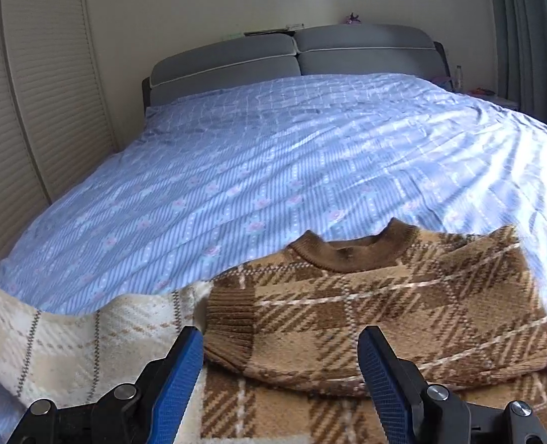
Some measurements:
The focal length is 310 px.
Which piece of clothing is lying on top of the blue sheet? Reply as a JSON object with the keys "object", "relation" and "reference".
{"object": "brown plaid garment", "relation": "on", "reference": "blue sheet"}
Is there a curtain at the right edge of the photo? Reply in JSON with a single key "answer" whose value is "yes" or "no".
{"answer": "yes"}
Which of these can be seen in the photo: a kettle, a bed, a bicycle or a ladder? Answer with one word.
Bed
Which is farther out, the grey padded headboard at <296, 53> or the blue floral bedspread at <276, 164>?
The grey padded headboard.
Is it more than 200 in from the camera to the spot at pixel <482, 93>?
No.
